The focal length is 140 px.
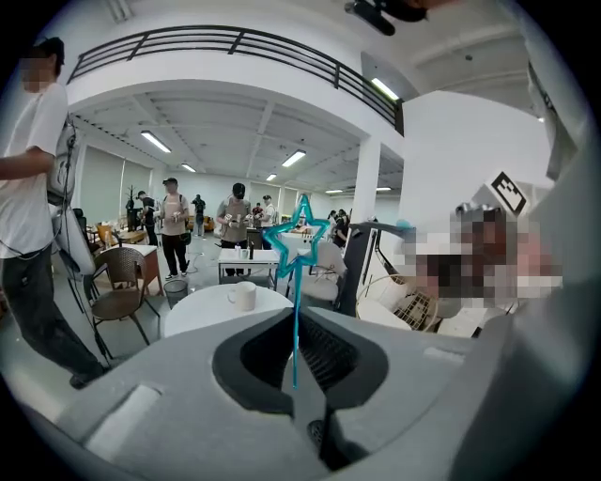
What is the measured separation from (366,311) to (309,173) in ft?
15.848

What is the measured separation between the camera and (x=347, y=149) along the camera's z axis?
9.125 ft

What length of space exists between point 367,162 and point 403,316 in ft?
6.514

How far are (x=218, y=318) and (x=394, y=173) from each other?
470.6 cm

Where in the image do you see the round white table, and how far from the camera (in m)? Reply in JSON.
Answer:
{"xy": [203, 314], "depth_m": 0.443}

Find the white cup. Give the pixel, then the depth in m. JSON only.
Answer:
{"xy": [243, 297], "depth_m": 0.497}

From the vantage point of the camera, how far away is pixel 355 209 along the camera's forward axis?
2.024 meters

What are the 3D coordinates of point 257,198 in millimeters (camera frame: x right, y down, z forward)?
(-1633, -1632, 5607)

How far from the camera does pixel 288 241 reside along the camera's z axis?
4.150 meters

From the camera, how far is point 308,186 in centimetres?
541.2

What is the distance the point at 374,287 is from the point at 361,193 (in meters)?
1.380

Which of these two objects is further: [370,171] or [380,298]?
[370,171]

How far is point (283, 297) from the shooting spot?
65.3cm

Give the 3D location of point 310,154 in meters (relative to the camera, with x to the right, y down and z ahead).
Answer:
(0.329, -2.167, 3.352)

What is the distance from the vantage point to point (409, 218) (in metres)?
2.085

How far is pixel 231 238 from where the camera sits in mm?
1982

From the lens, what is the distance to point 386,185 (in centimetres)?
443.2

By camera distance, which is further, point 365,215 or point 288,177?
point 288,177

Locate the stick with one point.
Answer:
[296, 321]

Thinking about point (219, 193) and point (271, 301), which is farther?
point (219, 193)
